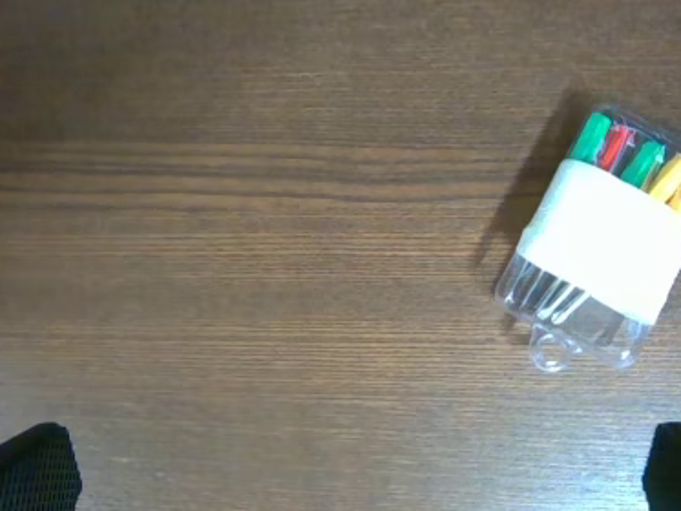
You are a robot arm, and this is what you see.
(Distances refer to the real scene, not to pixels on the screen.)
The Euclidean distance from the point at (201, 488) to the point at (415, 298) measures 15 cm.
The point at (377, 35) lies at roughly 31 cm from the camera.
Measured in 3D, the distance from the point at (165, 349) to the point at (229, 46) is 17 cm.
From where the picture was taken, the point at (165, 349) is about 32 cm away.
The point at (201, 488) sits 31 cm from the camera.
